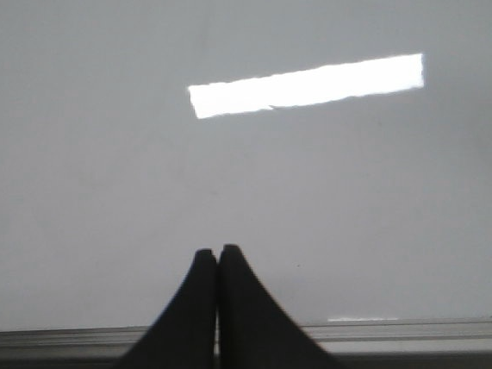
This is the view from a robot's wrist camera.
the bare whiteboard at pixel <71, 181> horizontal side vs hand: left
fingertip plane to the bare whiteboard at pixel <71, 181>: 20cm
